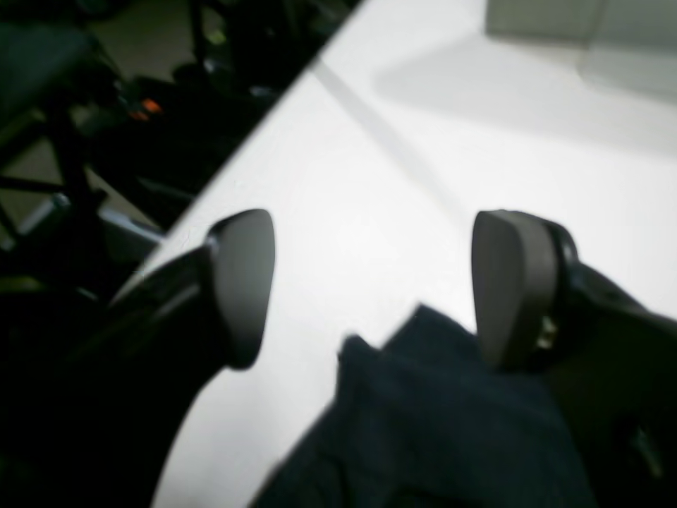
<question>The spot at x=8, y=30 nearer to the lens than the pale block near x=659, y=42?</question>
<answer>no</answer>
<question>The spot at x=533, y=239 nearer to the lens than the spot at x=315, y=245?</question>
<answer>yes</answer>
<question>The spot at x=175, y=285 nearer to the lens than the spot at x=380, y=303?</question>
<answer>yes</answer>
